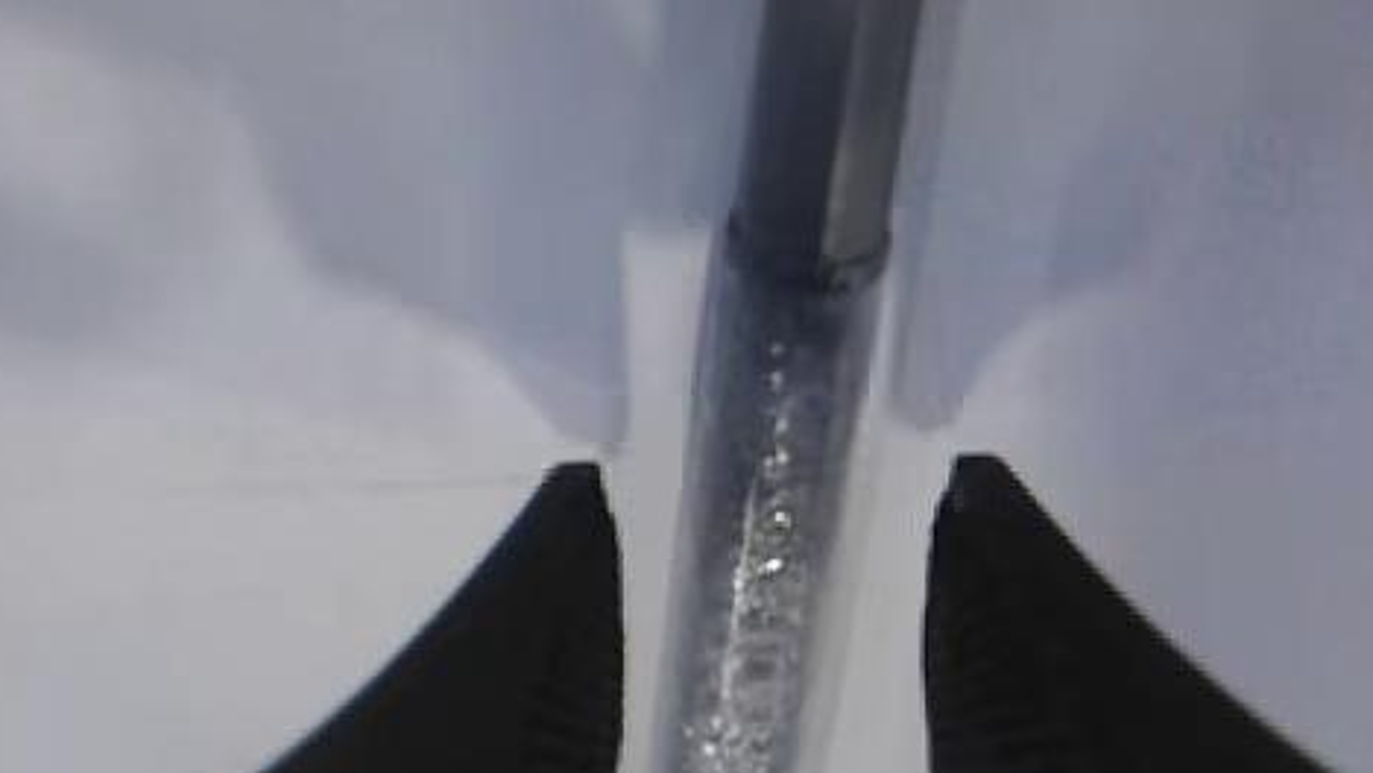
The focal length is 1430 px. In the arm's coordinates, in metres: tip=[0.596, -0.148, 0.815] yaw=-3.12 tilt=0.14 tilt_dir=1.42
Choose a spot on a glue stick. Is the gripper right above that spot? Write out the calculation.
Glue stick: at (771, 639)
Spot straight below the gripper: (768, 446)
Error right in the picture ≈ 0.001 m
Error up in the picture ≈ -0.023 m
Picture right, in the arm's axes = (cos(yaw), sin(yaw)) = (cos(-3.12), sin(-3.12)) = (-1.000, -0.022)
Picture up, in the arm's axes = (-sin(yaw), cos(yaw)) = (0.022, -1.000)
Move = error right · picture right + error up · picture up = 0.001 · (-1.000, -0.022) + (-0.023) · (0.022, -1.000) = (-0.002, 0.023) m
New position = tip + move = (0.596, -0.148) + (-0.002, 0.023) = (0.594, -0.125) m
Distance to move = √((-0.002)² + 0.023²) = 0.023 m
Lined up (within 0.02 m)? 0.023 ≥ 0.02, so no
